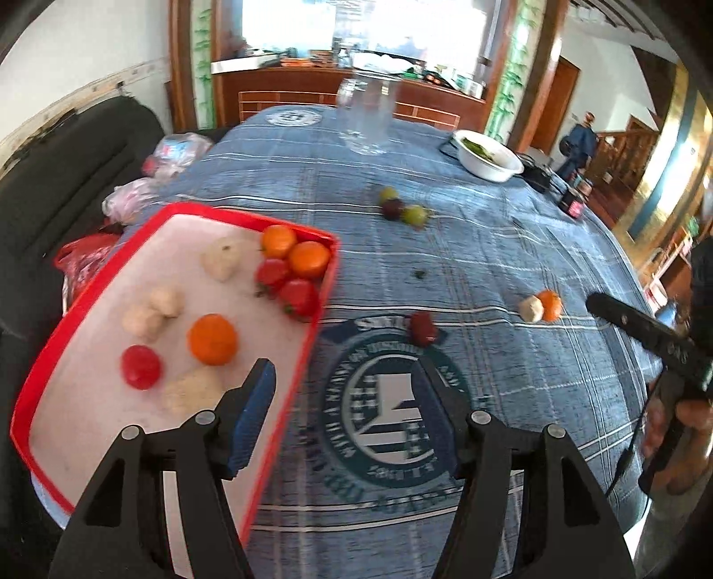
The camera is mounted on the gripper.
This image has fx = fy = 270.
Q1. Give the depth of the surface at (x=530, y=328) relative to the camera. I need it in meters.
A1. about 0.241 meters

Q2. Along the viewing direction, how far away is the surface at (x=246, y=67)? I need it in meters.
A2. about 0.815 meters

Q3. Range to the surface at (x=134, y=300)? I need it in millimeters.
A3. about 197 millimeters

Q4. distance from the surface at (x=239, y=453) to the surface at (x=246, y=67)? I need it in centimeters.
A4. about 130.3 centimeters

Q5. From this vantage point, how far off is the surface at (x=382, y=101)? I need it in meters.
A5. about 0.371 meters

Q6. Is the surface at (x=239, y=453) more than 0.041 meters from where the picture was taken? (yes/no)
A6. yes

